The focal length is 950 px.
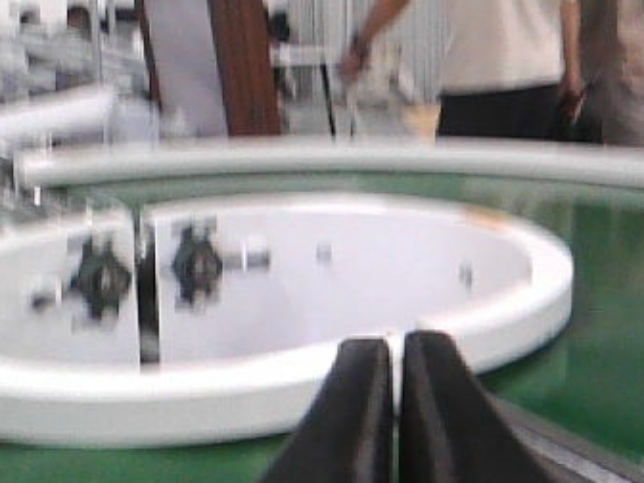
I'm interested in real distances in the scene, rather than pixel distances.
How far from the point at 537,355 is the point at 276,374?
9.52 inches

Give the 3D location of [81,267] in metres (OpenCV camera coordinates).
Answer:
(-0.262, 0.027, 1.065)

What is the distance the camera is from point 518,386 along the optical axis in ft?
2.359

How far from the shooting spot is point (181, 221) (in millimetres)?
1142

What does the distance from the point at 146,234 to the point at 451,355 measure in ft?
3.386

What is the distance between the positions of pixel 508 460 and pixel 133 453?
22.31 inches

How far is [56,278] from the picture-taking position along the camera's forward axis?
3.446ft

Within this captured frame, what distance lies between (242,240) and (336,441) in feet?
3.547

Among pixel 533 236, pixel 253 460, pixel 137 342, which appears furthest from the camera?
pixel 137 342

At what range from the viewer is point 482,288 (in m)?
1.034

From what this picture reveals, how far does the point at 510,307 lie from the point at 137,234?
51.1cm

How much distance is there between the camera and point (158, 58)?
2412 millimetres

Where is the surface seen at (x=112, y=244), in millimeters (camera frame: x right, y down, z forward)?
(-235, 2, 1090)

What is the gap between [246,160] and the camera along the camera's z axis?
1.705 meters

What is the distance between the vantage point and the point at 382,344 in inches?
4.72

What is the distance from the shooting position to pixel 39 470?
1.999 feet

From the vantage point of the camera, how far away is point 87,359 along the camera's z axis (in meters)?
1.080

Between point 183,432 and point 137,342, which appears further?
point 137,342

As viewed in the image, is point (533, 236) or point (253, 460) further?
point (533, 236)

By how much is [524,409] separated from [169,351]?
579 mm

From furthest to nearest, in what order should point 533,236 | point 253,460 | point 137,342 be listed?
point 137,342 > point 533,236 > point 253,460

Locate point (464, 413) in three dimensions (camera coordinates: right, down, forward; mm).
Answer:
(14, 17, 96)
